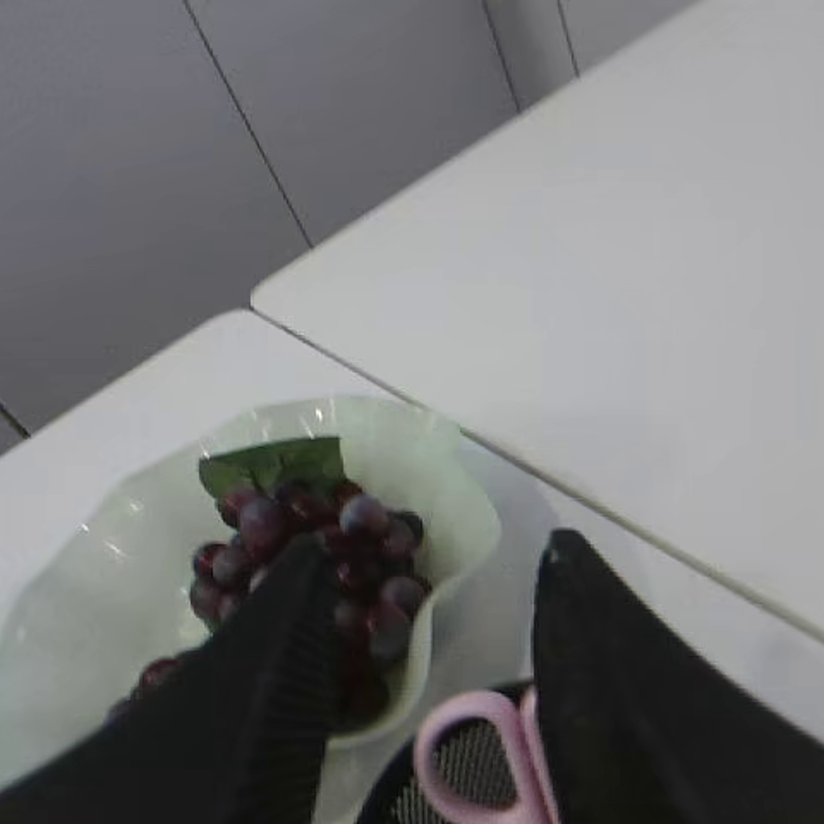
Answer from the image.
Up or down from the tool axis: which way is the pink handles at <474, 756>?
down
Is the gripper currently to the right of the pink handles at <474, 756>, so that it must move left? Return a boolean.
False
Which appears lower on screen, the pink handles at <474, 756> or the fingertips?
The pink handles at <474, 756>
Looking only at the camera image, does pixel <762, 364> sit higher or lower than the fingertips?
Higher
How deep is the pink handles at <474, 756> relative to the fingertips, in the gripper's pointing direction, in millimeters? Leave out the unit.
36
